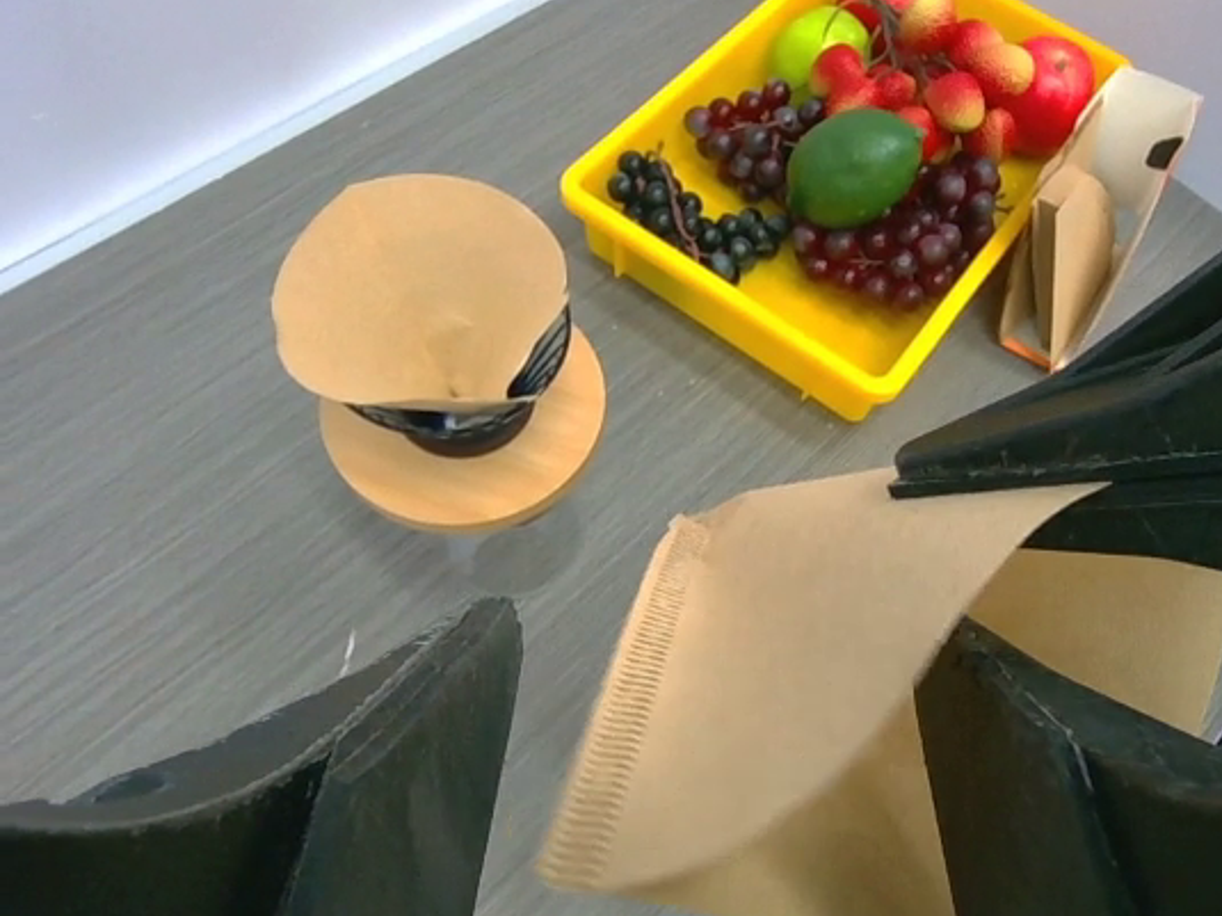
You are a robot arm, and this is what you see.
### From where this photo was taken, how far away is the brown paper coffee filter located at (423, 284)?
around 360 mm

### From this photo, how wide is the brown paper coffee filter located at (423, 284)?
around 102 mm

### Let me know the depth of the wooden stand.
around 368 mm

